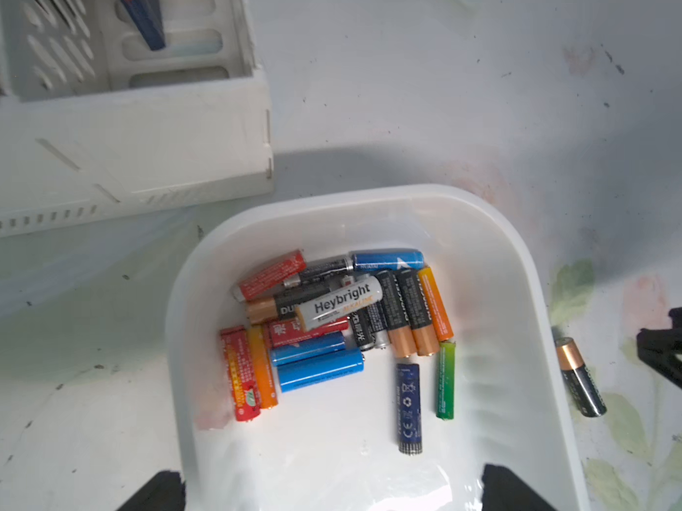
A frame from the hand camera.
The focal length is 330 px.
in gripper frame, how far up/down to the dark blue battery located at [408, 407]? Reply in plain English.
Move 5.8 cm down.

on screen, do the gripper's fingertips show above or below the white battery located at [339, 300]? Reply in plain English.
In the image, the gripper's fingertips are below the white battery located at [339, 300].

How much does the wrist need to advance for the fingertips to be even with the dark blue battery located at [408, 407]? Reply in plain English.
About 7.8 cm.

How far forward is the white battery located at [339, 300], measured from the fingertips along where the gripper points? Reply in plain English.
Approx. 9.2 cm.

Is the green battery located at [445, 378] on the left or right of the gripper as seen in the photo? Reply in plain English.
Right.

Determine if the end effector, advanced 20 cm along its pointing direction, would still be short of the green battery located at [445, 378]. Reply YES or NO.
NO.

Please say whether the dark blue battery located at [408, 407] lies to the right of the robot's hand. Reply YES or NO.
YES.

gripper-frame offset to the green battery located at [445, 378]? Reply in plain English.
It's 6.7 cm right, 4.9 cm down and 8.9 cm forward.

